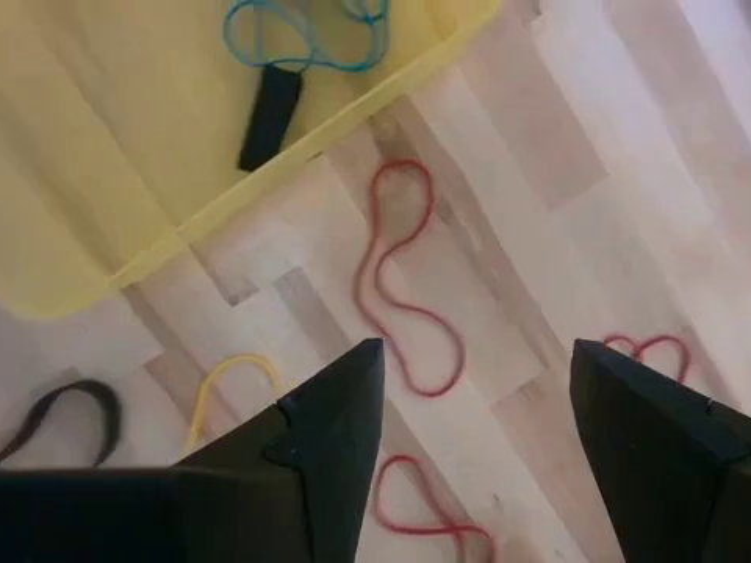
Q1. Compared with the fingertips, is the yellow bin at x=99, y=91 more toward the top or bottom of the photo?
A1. top

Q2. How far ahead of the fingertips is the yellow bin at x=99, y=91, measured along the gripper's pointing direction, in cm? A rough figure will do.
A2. roughly 18cm

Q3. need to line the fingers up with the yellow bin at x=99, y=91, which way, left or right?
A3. left

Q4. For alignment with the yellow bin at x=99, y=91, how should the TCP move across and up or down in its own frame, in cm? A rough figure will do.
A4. left 19cm; up 6cm

